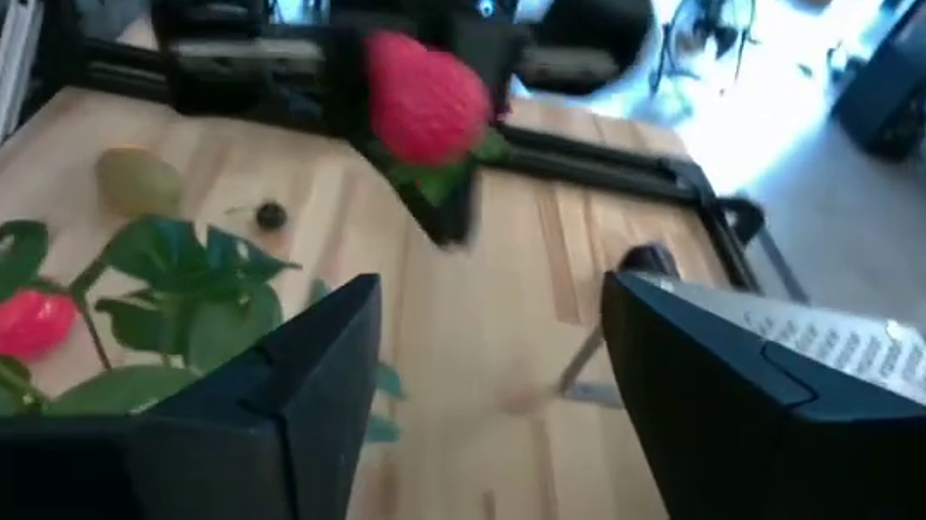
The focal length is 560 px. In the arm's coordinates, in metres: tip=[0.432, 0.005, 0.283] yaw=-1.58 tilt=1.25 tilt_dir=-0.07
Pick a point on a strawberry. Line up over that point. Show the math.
Strawberry: pixel (425, 97)
Spot straight below the gripper: below the image
Gap right in the image ≈ -0.021 m
Gap up in the image ≈ 0.062 m
Image right, in the arm's axes = (cos(yaw), sin(yaw)) = (cos(-1.58), sin(-1.58)) = (-0.009, -1.000)
Image up, in the arm's axes = (-sin(yaw), cos(yaw)) = (1.000, -0.009)
Move = gap right · image right + gap up · image up = -0.021 · (-0.009, -1.000) + 0.062 · (1.000, -0.009) = (0.062, 0.020) m
Goal = tip + move = (0.432, 0.005) + (0.062, 0.020) = (0.494, 0.025) m
Length of the move = √(0.062² + 0.020²) = 0.065 m
Lined up before moving (within 0.02 m)? 0.065 ≥ 0.02, so no
